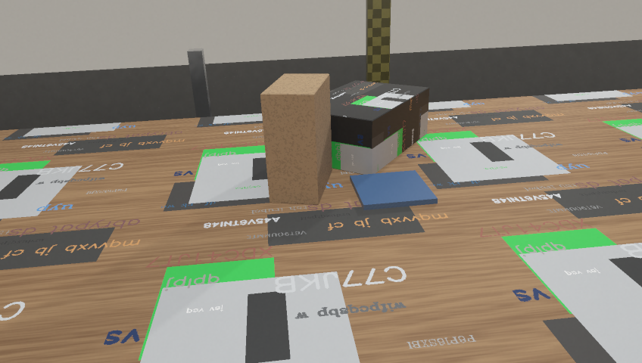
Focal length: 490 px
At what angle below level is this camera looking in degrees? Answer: around 24 deg
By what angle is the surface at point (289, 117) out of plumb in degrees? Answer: around 0 deg
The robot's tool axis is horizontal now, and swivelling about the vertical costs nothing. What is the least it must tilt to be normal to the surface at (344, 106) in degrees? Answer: around 90 deg
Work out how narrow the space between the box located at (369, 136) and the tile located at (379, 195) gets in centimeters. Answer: around 0.5 cm
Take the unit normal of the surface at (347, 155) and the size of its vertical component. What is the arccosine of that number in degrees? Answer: around 90 deg
